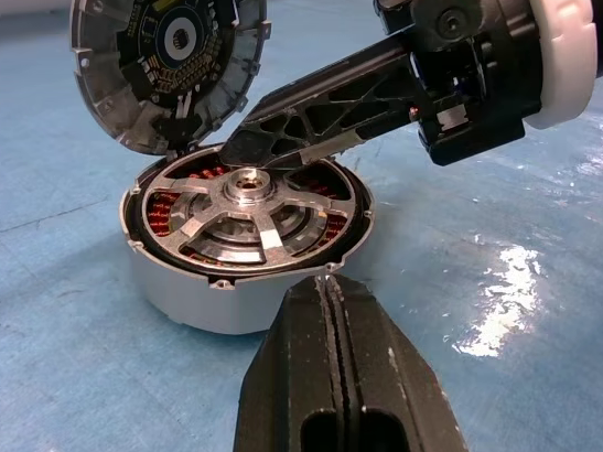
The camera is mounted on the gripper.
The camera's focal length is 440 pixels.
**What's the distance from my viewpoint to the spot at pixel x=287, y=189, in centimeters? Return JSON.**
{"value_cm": 16.4}

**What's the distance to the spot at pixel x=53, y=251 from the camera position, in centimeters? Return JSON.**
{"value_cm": 17.6}

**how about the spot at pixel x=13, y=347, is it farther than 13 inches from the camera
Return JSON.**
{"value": false}

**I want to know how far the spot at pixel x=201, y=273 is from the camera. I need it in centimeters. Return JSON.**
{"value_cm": 13.2}

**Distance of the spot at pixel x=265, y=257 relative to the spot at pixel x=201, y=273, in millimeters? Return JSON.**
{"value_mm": 21}

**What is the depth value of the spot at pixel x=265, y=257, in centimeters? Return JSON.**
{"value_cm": 14.1}

